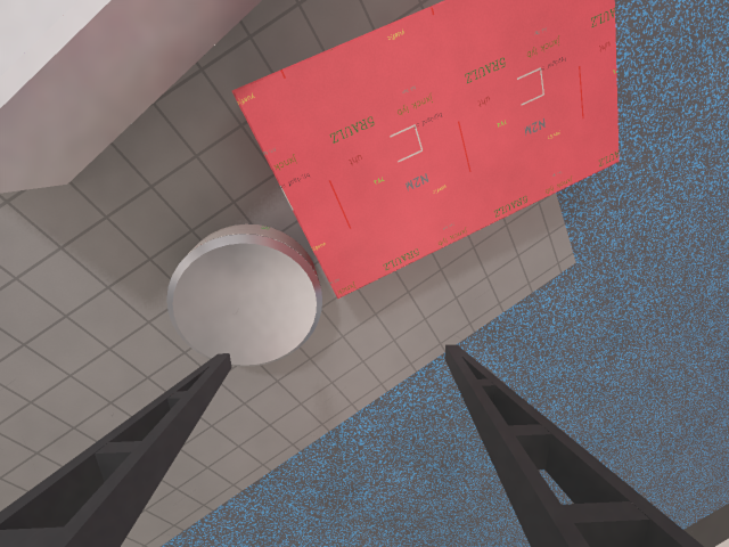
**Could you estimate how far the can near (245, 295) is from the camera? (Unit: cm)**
Approximately 17.3 centimeters.

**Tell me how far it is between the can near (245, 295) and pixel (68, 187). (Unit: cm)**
Approximately 10.9 centimeters.

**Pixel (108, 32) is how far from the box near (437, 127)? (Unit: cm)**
Approximately 13.2 centimeters.

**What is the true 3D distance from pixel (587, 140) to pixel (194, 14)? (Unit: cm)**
Approximately 20.7 centimeters.

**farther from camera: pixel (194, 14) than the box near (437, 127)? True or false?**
False.

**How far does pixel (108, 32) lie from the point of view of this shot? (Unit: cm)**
Approximately 9.8 centimeters.

